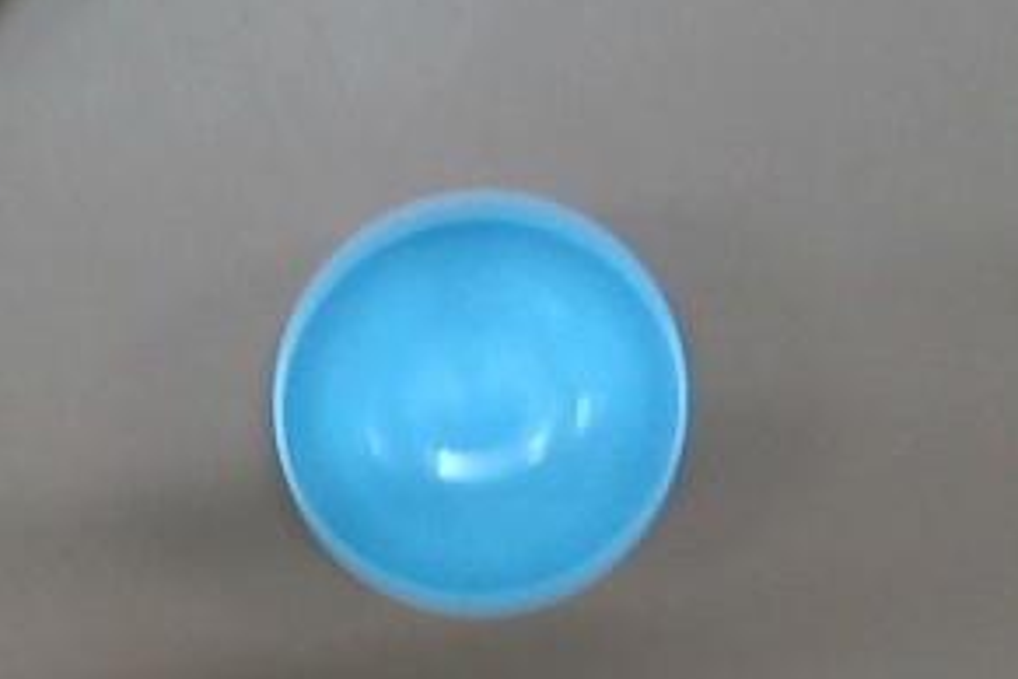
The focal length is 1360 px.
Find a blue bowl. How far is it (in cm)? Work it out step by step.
Position in the image: (477, 386)
Edge pixels: (481, 194), (481, 614)
Apparent size = 614 - 194 = 420 px
True size ~ 13.8 cm
Depth = focal length * true size / apparent size = 1360 * 13.8 / 420 = 44.7 cm
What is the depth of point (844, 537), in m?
0.508
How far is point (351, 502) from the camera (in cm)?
46.8
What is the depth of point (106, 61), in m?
0.465
